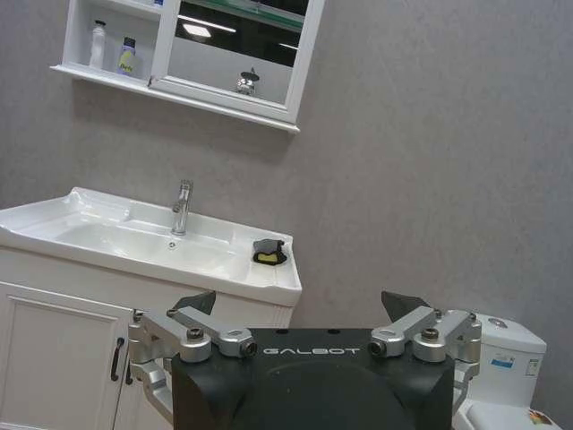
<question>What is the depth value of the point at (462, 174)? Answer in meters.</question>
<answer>Roughly 1.300 m.</answer>
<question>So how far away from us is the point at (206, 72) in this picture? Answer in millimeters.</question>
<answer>I'd estimate 1113 mm.</answer>
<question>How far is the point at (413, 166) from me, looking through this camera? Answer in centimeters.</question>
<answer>Its depth is about 128.6 cm.</answer>
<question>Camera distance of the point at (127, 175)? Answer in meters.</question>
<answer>The depth is 1.242 m.</answer>
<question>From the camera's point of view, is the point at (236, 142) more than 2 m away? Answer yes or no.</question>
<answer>no</answer>
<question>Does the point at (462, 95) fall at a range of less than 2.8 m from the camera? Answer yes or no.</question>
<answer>yes</answer>
